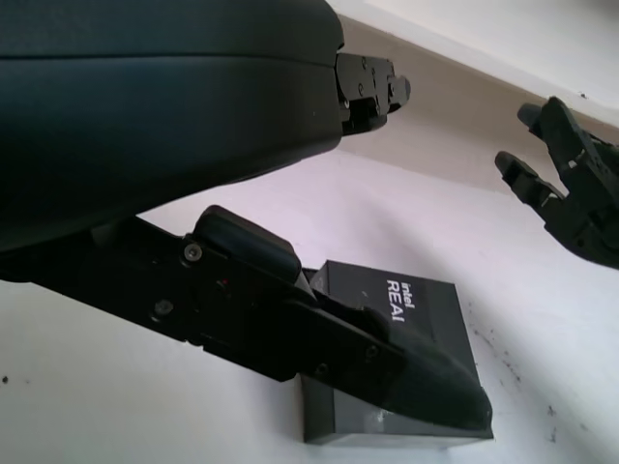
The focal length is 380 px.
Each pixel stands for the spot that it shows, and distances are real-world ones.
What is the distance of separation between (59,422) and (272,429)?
0.10 metres

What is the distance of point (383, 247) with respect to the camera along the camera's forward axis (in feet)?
1.40

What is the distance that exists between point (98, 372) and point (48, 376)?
0.02 meters

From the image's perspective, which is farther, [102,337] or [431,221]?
[431,221]

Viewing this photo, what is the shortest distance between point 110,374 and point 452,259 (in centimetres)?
38.0

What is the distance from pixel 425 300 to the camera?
8.78 inches

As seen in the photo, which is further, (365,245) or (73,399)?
(365,245)

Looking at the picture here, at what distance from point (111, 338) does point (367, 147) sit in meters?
0.61

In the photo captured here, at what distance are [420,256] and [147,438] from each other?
33.7 cm

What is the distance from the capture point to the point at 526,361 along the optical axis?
1.071 feet

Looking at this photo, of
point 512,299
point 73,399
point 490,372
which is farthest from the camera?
point 512,299

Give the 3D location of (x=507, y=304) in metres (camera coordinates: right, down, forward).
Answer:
(0.213, 0.081, 0.405)

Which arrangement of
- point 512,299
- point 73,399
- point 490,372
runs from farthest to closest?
1. point 512,299
2. point 490,372
3. point 73,399

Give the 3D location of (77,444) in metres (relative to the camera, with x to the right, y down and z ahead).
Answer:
(-0.105, 0.097, 0.170)

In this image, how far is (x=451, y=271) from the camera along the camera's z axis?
17.00 inches

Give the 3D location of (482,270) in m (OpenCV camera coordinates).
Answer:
(0.209, 0.050, 0.456)

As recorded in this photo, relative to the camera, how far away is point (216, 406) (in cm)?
20.6

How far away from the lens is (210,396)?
21.0 cm

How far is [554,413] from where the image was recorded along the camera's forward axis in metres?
0.28

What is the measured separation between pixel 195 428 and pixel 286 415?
50 mm

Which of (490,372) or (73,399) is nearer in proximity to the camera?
(73,399)

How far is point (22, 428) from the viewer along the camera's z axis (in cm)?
16.9

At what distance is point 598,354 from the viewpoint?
37.2cm
